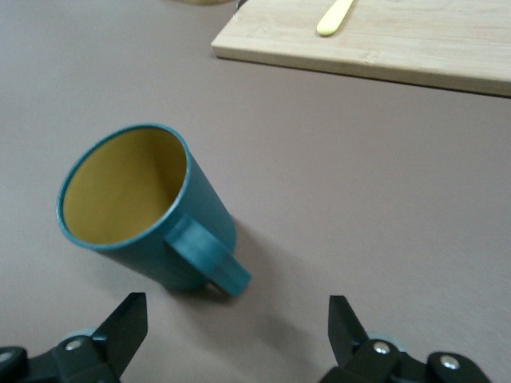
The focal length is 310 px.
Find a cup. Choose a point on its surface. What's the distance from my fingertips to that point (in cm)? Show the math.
Where the fingertips would meet: pixel (238, 311), depth ~ 16.4 cm
Cup: pixel (140, 207), depth ~ 22.8 cm
Ahead = object depth - fingertip depth = 22.8 - 16.4 = 6.4 cm
Right of the fingertips ~ -7.6 cm
Down from the fingertips ~ -5.3 cm
Distance = sqrt(ahead**2 + right**2 + down**2) = sqrt(6.4**2 + (-7.6)**2 + (-5.3)**2) = 11.3 cm
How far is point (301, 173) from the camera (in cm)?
26.1
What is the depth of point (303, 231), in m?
0.23
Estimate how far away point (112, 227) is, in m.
0.21
